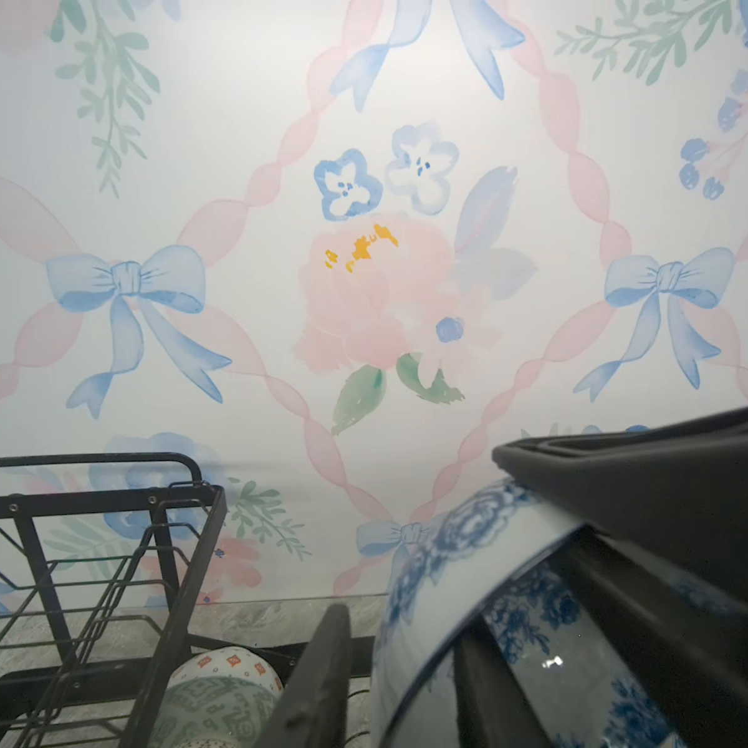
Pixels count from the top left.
- To centre the dish rack @ <43, 593> in view, should the wrist camera pan right or left?
a: right
b: left
- b: left
- If the dish rack @ <43, 593> were nudged away from the picture's centre line, which way would it travel, right or left?
a: left
b: right
- a: left
